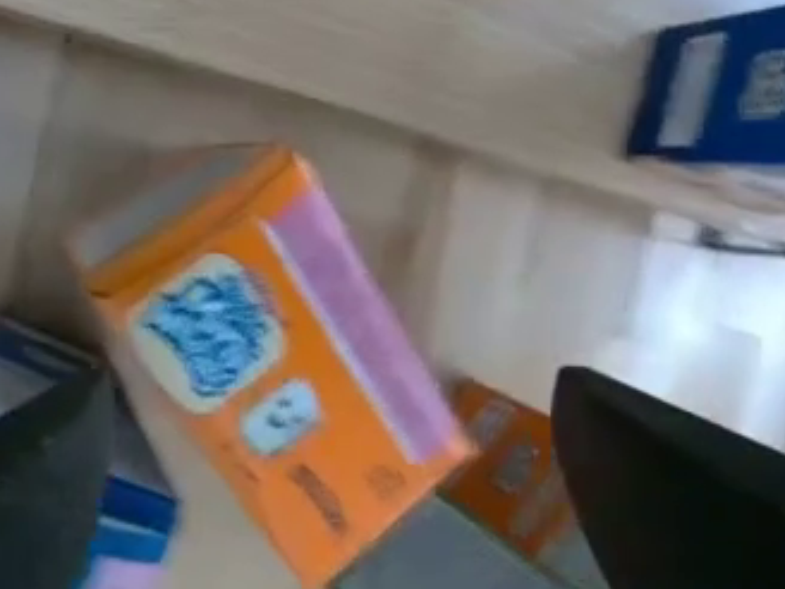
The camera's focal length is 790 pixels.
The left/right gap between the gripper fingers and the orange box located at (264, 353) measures 1.3 centimeters left.
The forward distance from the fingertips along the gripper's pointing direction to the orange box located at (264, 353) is 2.6 centimeters.
